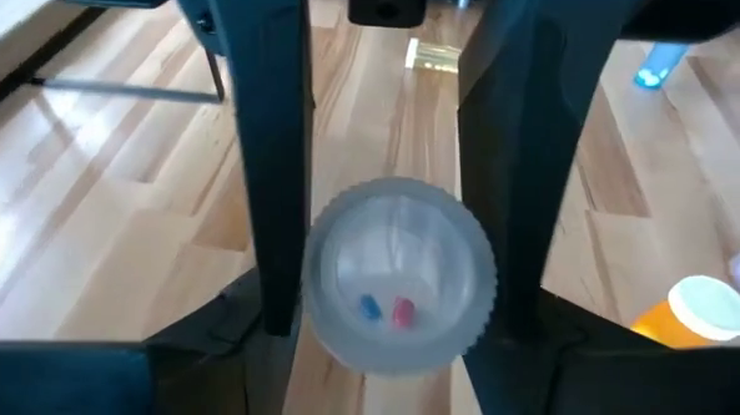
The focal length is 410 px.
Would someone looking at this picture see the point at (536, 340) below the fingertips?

Yes.

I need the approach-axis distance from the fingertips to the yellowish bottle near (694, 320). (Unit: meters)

0.045 meters.

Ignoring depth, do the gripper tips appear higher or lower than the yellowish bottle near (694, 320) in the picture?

Higher.

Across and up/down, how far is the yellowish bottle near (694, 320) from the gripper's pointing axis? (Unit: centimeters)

Right 13.8 centimeters, then down 5.3 centimeters.

